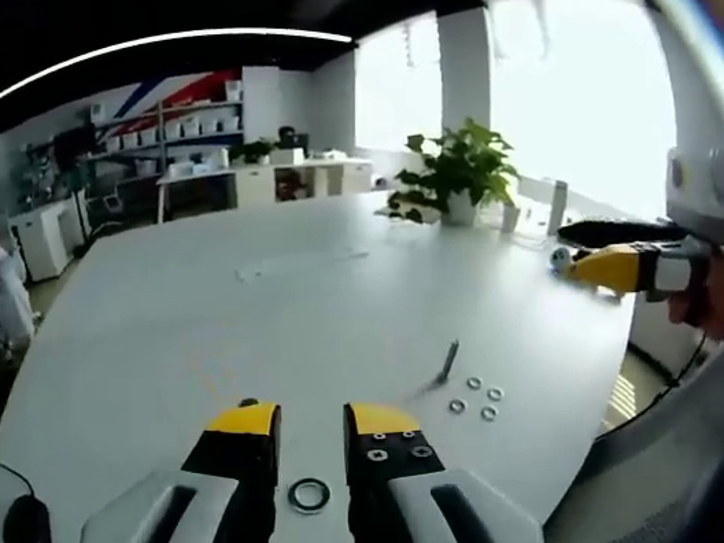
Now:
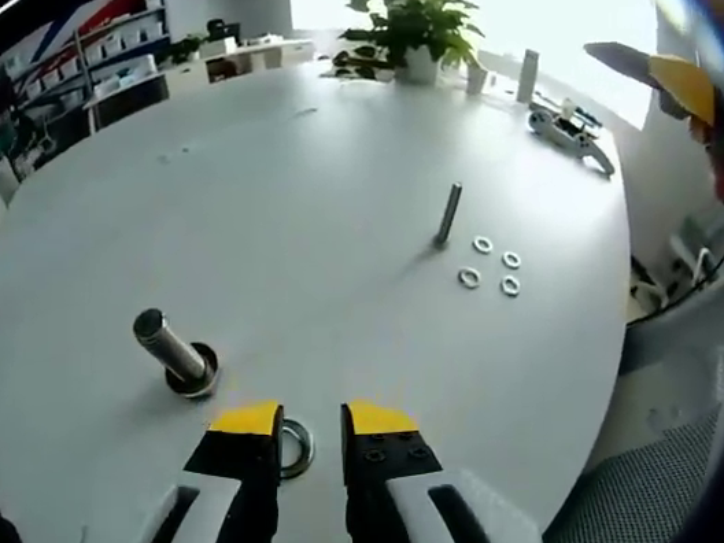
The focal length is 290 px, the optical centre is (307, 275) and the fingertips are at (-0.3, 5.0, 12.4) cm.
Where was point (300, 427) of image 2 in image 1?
[322, 484]
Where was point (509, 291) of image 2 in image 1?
[488, 416]
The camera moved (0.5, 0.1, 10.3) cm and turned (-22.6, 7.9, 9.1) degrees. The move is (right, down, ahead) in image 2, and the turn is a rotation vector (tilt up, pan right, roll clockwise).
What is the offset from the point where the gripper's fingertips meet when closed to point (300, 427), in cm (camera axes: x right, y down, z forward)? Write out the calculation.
Same point in image 1: (322, 484)
Lens distortion: too large to triangulate
Estimated depth ~ 14.4 cm
Right of the camera ~ -0.3 cm
Down from the camera ~ 8.4 cm
Offset = (right, down, depth) - fingertips = (-0.3, 8.4, 14.4) - (-0.3, 5.0, 12.4) = (0.0, 3.4, 2.0) cm
Between the fingers? no
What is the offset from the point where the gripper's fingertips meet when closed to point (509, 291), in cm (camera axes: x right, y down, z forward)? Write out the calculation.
Same point in image 1: (488, 416)
Lens distortion: too large to triangulate
Estimated depth ~ 18.9 cm
Right of the camera ~ 16.0 cm
Down from the camera ~ 1.2 cm
Offset = (right, down, depth) - fingertips = (16.0, 1.2, 18.9) - (-0.3, 5.0, 12.4) = (16.3, -3.8, 6.5) cm
Between the fingers? no
